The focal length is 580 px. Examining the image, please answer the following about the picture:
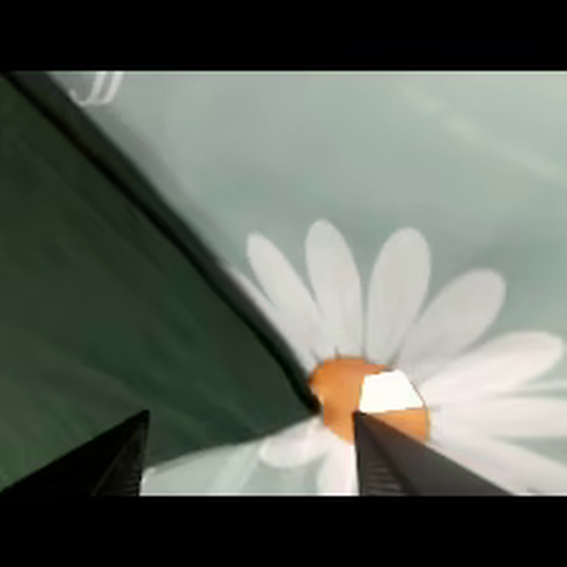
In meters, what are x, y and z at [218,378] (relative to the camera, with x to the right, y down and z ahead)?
(-0.010, 0.022, 0.205)

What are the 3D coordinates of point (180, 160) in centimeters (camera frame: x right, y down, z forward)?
(-1.8, -4.3, 16.1)

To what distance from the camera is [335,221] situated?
0.146m

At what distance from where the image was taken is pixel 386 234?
0.463 ft

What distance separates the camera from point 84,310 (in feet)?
0.737

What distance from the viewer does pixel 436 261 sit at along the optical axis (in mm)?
140

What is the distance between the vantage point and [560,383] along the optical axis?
13.9 cm

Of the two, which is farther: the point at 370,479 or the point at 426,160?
the point at 370,479

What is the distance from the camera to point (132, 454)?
172mm

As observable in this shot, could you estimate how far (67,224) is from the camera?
199mm

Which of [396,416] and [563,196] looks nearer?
[563,196]

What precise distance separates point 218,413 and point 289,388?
4.0 centimetres

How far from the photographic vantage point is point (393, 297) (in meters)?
0.149

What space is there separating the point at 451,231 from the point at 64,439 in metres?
0.237

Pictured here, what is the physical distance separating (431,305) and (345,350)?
0.030 metres

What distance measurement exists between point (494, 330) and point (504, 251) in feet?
0.068

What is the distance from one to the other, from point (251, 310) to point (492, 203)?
75mm

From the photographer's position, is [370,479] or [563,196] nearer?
[563,196]

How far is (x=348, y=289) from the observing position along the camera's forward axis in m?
0.154

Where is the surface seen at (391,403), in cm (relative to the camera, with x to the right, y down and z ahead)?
(4.2, 2.5, 16.6)

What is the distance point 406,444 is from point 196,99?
0.109 m
